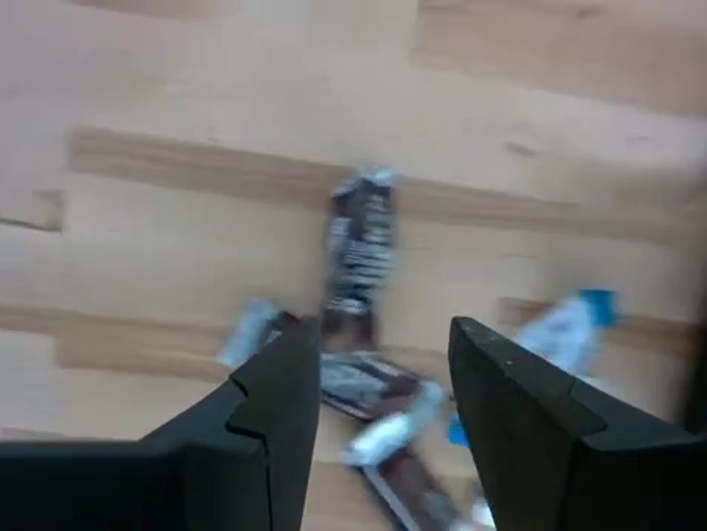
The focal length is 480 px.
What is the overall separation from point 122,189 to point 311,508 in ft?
0.530

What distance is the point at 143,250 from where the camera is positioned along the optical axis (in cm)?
19.3

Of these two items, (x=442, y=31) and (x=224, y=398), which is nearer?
(x=224, y=398)

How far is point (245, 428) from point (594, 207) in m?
0.190

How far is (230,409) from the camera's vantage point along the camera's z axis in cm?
6.6

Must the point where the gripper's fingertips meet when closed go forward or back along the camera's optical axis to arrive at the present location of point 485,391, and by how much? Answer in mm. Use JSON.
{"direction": "back", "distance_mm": 25}

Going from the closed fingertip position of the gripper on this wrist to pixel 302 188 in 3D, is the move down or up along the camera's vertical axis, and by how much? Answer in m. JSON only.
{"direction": "up", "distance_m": 0.049}

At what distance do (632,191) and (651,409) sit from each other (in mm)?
103

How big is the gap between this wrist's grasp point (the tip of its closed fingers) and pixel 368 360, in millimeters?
95

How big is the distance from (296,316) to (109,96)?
0.371ft

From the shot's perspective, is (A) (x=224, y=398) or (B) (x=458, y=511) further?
(B) (x=458, y=511)

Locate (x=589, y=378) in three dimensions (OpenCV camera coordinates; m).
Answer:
(0.108, 0.051, 0.218)

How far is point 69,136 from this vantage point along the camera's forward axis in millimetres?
184

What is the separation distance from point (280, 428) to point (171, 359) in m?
0.150

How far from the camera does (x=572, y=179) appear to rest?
7.92 inches

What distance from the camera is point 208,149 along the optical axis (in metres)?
0.189

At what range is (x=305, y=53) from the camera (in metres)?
0.185

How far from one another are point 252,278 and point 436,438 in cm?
10.9

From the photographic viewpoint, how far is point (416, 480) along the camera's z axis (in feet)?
0.675

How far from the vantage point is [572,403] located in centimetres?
6.6

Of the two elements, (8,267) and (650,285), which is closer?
(8,267)

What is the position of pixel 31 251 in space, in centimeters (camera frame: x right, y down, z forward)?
(-12.9, -0.6, 19.0)

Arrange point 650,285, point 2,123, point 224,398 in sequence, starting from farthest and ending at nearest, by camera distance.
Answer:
point 650,285 → point 2,123 → point 224,398

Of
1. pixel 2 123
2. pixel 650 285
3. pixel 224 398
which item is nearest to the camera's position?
pixel 224 398

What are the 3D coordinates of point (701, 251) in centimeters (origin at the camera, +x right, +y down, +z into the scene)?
(15.5, -0.6, 21.1)

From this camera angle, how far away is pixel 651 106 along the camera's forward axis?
19.8cm

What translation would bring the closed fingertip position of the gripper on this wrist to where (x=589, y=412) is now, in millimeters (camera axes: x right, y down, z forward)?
(21, 2, -46)
